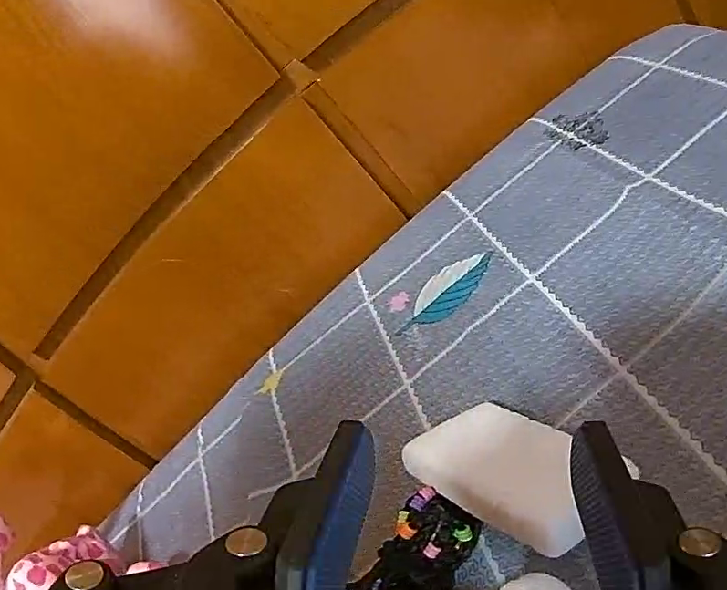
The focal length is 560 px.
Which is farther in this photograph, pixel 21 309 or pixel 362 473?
pixel 21 309

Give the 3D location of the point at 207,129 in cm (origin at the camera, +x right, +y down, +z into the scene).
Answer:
(-13.4, -13.5, 44.4)

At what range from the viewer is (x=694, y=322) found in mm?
231

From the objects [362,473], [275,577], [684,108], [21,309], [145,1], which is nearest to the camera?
[275,577]

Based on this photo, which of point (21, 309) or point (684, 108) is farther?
point (21, 309)

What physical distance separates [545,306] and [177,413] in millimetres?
391

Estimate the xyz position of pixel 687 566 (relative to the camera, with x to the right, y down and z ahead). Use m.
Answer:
(0.044, 0.040, 0.064)

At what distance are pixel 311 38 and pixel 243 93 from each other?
0.07 metres

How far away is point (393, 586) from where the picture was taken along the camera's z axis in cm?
21.8

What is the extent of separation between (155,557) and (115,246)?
0.27m

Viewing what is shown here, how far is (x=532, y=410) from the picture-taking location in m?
0.27

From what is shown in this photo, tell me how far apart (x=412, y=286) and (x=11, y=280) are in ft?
1.21

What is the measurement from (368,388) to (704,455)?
0.23 metres

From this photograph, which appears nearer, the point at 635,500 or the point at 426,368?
the point at 635,500

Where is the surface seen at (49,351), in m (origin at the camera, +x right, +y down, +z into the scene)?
(-0.307, 0.055, 0.484)

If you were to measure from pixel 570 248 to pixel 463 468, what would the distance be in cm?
16.4

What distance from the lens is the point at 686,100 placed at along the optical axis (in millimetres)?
338

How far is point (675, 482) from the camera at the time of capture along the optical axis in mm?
191

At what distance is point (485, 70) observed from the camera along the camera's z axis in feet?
1.54

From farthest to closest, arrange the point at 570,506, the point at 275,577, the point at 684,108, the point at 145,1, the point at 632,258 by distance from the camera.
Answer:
the point at 145,1 > the point at 684,108 > the point at 632,258 > the point at 570,506 > the point at 275,577

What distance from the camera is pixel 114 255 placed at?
46.7 cm

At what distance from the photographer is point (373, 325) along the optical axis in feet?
1.38

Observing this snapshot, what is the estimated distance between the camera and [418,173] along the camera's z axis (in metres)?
0.50
